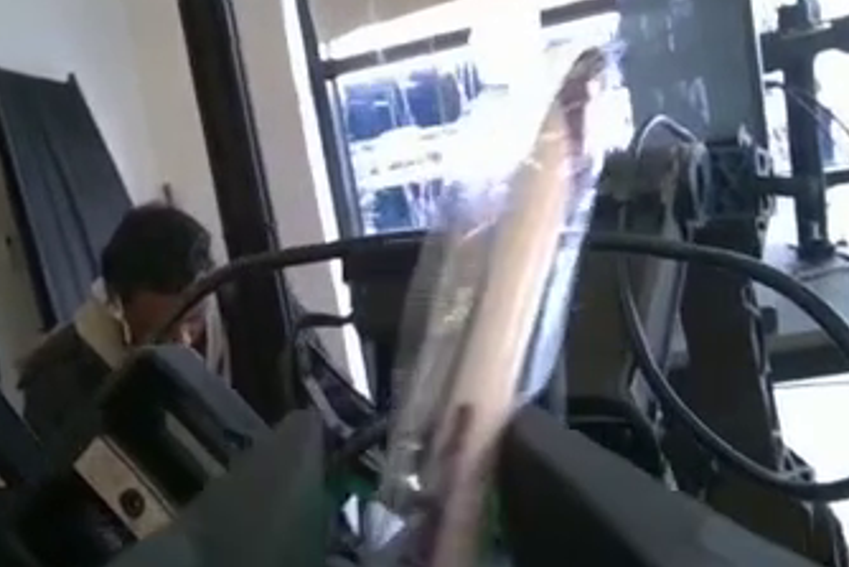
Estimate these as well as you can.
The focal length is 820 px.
Question: With depth held fixed, what translation aligns the gripper with the wrapped toothbrush located at (491,298)?
[1] right: 0.8 centimetres / up: 2.0 centimetres
[2] right: 0.8 centimetres / down: 2.0 centimetres
Answer: [1]

Question: sideways + vertical offset from gripper axis to the wrapper located at (405,507)
Answer: left: 0.3 centimetres / down: 0.1 centimetres

